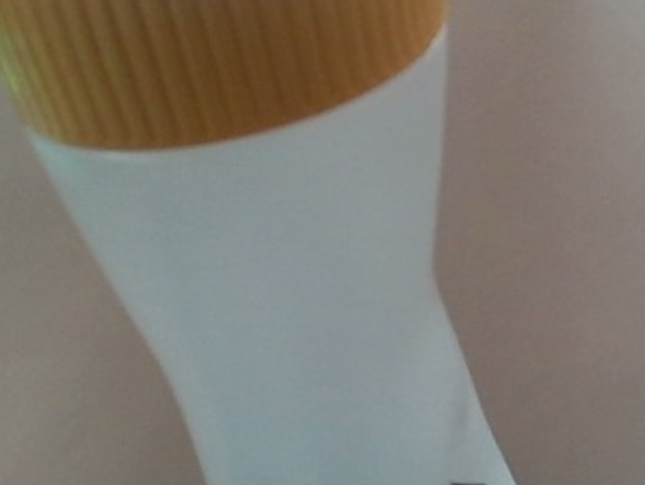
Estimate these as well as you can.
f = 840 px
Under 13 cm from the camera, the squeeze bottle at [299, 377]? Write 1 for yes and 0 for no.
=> 1
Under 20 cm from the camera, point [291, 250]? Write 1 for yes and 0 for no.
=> 1
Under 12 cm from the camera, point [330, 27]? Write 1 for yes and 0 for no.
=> 1
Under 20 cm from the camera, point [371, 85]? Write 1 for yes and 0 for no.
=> 1
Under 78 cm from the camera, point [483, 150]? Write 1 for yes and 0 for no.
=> 1
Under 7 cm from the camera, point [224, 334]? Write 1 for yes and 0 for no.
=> 0
